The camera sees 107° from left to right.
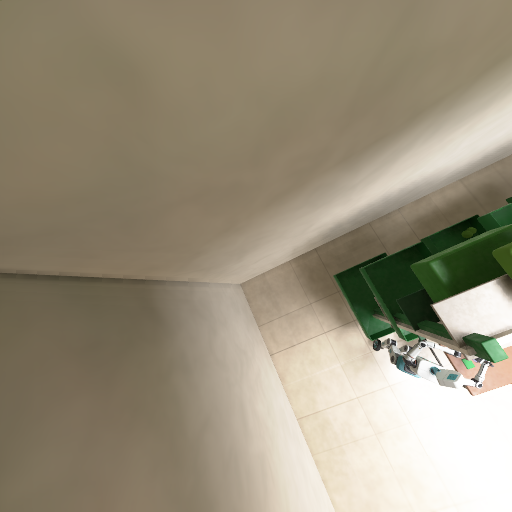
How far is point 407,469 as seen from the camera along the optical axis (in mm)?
3123

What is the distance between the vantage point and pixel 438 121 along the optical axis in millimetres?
1198

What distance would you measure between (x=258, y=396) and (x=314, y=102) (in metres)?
3.08

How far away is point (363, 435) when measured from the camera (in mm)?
3319

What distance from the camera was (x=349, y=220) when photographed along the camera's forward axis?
2.86 meters

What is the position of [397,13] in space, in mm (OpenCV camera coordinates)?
(398, -683, 530)

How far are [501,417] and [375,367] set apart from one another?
72.60 inches

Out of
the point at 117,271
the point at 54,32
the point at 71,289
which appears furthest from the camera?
the point at 117,271

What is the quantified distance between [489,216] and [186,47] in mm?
3578

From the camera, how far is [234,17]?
1.327 ft

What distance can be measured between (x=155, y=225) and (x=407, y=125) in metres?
1.52

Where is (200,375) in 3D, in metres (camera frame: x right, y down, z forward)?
(-0.493, 1.062, 1.671)

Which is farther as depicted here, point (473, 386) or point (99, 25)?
point (473, 386)

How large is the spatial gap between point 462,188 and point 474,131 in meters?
2.86

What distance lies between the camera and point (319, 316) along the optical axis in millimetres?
3772

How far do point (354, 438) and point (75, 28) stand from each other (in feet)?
16.92

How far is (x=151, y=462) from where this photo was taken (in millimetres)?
1010

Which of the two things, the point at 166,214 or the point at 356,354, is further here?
the point at 356,354

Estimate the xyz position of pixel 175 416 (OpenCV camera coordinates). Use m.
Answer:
(-0.541, 1.078, 1.264)

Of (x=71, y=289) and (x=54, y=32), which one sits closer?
(x=54, y=32)

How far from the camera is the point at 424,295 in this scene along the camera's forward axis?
197.9 cm

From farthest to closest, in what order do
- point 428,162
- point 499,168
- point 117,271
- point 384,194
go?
point 499,168, point 384,194, point 428,162, point 117,271

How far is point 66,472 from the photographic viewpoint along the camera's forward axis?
28.64 inches
